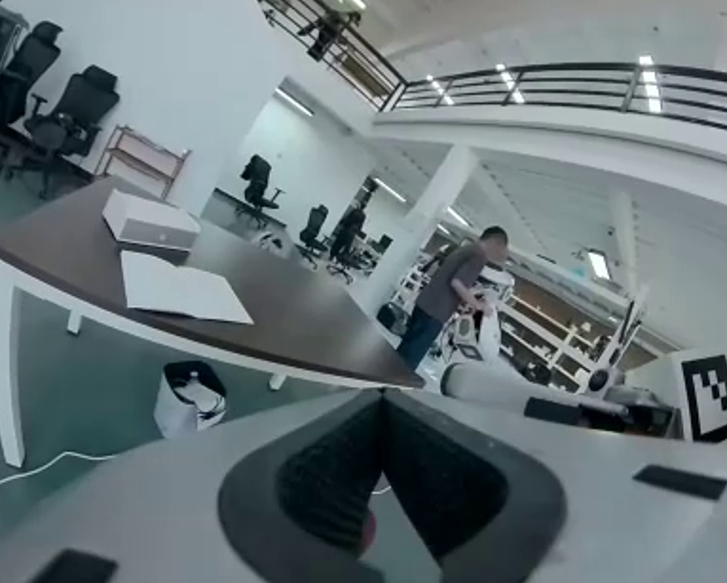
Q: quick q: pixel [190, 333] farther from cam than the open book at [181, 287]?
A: no
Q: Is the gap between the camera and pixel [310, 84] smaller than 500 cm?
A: yes
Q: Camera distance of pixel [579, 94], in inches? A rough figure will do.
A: about 79 in
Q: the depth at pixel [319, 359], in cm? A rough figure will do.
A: about 76 cm
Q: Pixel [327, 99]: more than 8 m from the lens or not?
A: no
